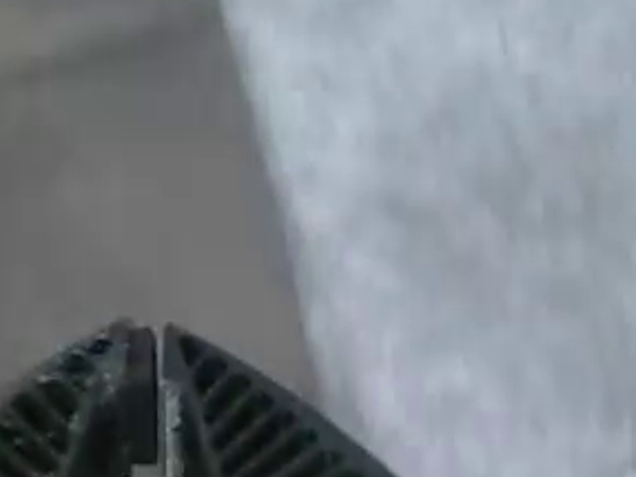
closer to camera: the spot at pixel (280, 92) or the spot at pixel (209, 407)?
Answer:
spot at pixel (209, 407)
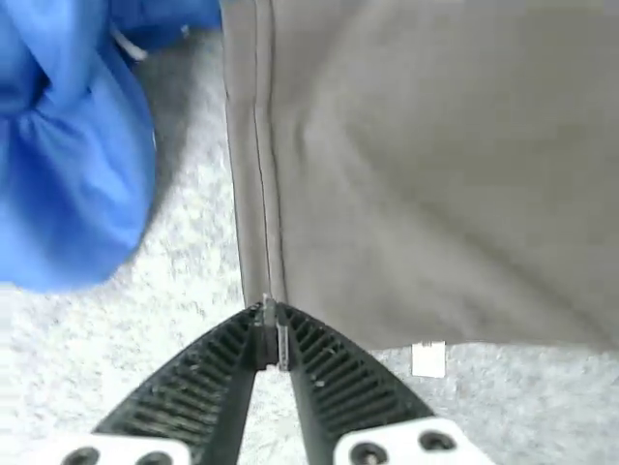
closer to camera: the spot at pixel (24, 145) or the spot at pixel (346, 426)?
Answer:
spot at pixel (346, 426)
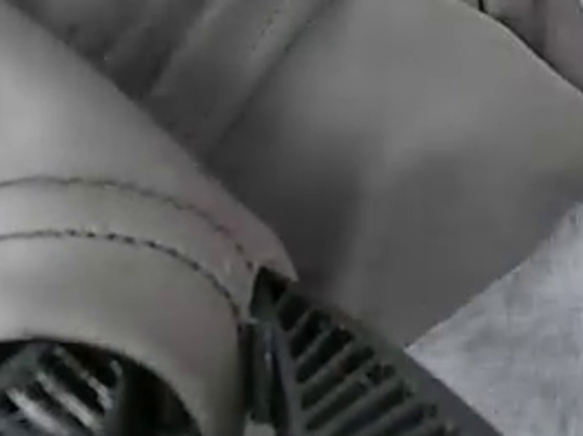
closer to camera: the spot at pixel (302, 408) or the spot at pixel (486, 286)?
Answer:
spot at pixel (302, 408)
